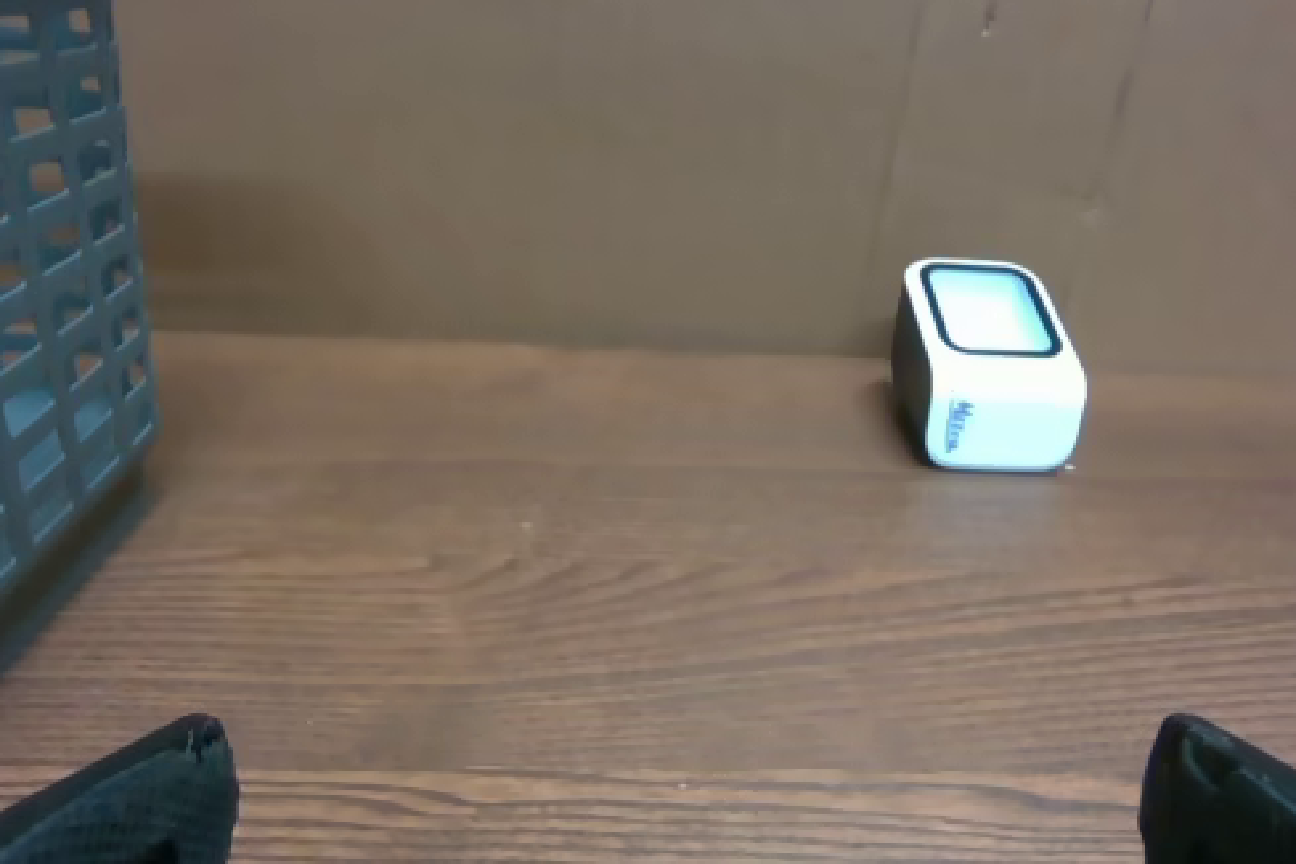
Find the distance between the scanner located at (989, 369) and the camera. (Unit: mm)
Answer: about 476 mm
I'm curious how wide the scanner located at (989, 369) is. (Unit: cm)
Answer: about 11.1 cm
